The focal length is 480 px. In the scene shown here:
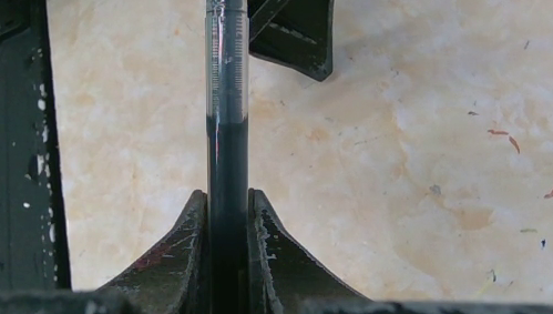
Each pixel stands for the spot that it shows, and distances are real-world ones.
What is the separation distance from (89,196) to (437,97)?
270 millimetres

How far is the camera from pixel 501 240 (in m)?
0.289

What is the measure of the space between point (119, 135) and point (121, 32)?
0.349ft

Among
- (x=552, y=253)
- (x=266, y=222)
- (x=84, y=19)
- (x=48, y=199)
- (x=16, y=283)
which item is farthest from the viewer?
(x=84, y=19)

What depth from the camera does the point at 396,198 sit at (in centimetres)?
31.3

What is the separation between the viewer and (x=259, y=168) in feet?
1.130

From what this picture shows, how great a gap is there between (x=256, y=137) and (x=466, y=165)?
14.3 cm

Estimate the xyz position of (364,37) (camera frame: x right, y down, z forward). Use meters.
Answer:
(0.065, -0.090, 0.361)

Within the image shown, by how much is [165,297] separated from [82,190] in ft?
1.100

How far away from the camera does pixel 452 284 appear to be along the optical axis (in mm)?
287

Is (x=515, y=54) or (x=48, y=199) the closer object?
(x=515, y=54)

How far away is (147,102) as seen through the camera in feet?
1.282

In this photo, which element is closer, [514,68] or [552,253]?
[552,253]

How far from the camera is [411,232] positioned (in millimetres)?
303

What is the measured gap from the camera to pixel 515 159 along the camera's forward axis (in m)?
0.303

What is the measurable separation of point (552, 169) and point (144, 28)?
0.334m

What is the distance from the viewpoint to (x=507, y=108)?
1.035ft

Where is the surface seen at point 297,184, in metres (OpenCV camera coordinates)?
(0.014, 0.019, 0.332)

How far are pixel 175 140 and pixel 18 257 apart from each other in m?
0.154

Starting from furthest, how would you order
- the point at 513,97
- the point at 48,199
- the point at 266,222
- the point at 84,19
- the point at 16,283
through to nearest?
1. the point at 84,19
2. the point at 48,199
3. the point at 16,283
4. the point at 513,97
5. the point at 266,222

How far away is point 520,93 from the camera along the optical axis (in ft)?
1.040

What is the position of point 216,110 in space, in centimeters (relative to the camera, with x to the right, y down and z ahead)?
(-1.4, -1.1, 10.7)

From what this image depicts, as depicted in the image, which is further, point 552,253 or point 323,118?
point 323,118
